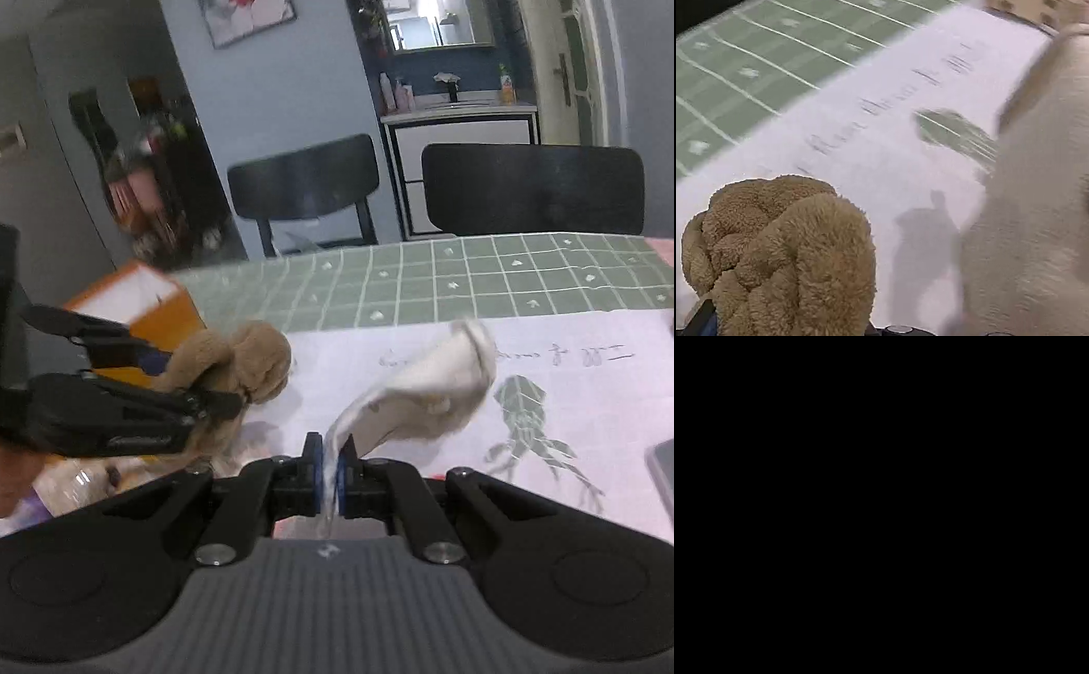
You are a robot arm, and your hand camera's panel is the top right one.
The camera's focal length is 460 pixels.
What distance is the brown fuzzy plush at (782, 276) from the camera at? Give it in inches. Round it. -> 5 inches or so.
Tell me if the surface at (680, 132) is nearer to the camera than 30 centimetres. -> No.
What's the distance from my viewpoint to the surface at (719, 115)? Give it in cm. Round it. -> Looks like 40 centimetres.
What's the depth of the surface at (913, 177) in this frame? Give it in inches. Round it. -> The depth is 14 inches.
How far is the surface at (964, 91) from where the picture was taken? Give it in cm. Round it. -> I'd say 42 centimetres.
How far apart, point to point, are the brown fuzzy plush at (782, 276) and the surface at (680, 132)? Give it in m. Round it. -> My estimate is 0.32 metres.
